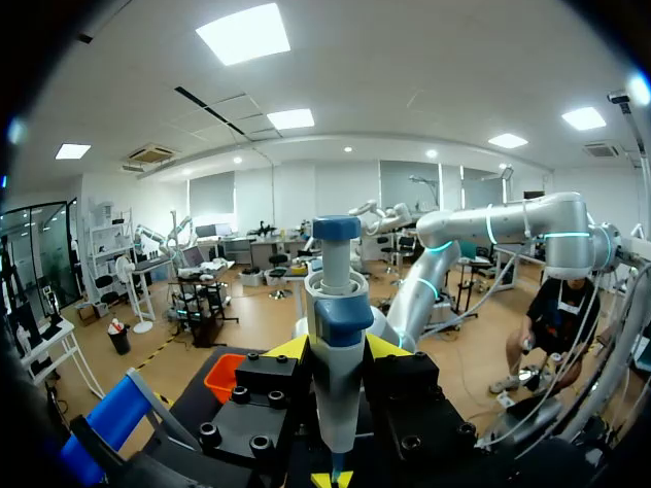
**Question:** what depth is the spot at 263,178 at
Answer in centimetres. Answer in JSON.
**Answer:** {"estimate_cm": 520.9}

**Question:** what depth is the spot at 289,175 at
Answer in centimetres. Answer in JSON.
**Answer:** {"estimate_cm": 514.2}

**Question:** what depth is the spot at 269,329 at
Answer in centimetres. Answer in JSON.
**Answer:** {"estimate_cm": 223.6}

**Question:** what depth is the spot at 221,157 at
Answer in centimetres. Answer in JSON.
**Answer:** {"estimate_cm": 376.1}

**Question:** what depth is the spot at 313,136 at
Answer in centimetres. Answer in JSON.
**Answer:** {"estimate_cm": 345.1}

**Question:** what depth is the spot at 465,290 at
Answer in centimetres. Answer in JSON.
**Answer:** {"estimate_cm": 288.9}

